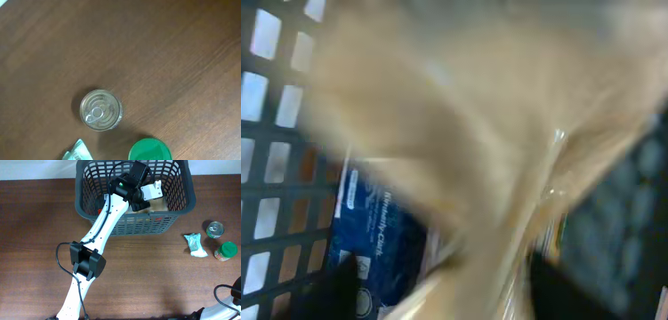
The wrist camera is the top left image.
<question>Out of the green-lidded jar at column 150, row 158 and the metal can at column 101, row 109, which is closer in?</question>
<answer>the green-lidded jar</answer>
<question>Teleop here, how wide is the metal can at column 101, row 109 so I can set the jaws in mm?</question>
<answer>I'd put it at 80 mm.</answer>
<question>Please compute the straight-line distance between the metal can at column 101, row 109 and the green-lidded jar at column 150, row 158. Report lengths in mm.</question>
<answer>Around 129 mm.</answer>
